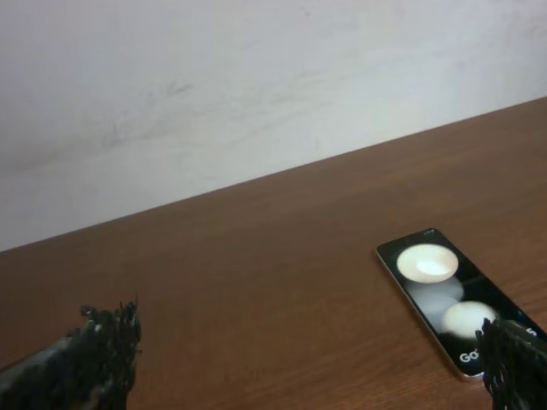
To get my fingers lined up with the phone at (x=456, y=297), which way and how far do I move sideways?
Roughly 4.7 inches to the right for the phone at (x=456, y=297).
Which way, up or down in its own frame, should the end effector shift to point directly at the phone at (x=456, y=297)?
To aim directly at the phone at (x=456, y=297), the end effector must shift, in its own frame, down.
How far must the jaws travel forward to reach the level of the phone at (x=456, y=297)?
6.9 inches or so.
